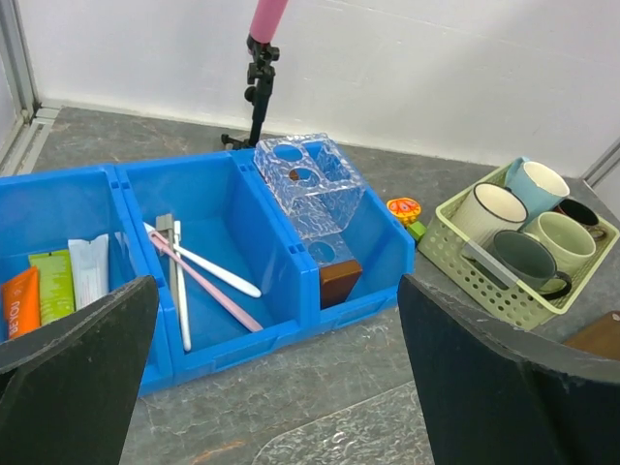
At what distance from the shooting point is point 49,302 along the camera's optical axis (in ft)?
1.372

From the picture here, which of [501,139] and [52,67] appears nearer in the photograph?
[52,67]

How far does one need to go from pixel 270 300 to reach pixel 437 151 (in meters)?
0.569

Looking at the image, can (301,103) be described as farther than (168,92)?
Yes

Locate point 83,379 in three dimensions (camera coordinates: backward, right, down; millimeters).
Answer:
(-90, -51, 33)

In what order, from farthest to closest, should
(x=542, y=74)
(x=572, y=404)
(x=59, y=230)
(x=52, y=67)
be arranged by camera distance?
(x=542, y=74)
(x=52, y=67)
(x=59, y=230)
(x=572, y=404)

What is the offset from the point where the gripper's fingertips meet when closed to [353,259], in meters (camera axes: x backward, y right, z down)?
(-0.364, 0.063, 0.013)

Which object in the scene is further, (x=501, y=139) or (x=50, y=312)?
(x=501, y=139)

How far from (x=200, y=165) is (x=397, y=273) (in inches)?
11.03

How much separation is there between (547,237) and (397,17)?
41.9cm

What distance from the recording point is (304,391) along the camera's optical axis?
1.517 feet

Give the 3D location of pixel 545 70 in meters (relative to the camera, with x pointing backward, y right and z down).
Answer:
(-0.804, 0.437, -0.302)

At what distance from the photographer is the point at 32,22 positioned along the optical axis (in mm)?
608

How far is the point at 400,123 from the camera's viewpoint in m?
0.843

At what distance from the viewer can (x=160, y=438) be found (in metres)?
0.390

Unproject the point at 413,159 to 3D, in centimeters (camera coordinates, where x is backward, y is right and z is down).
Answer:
(-85.0, 20.4, -14.6)

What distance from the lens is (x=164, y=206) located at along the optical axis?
0.531 meters

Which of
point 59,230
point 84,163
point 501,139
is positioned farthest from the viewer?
point 501,139

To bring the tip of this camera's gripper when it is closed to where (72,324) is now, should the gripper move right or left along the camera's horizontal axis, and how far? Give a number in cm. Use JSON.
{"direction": "left", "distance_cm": 4.4}

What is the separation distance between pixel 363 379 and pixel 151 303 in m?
0.403

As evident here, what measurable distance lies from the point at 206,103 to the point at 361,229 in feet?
1.266

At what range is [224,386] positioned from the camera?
1.447 ft

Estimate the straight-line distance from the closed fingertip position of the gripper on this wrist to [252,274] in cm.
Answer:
39.9

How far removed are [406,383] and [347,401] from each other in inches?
3.24

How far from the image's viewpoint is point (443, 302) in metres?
0.115

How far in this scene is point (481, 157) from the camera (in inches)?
36.85

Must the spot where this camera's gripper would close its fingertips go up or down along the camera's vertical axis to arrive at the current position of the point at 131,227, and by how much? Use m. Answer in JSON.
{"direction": "up", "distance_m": 0.024}
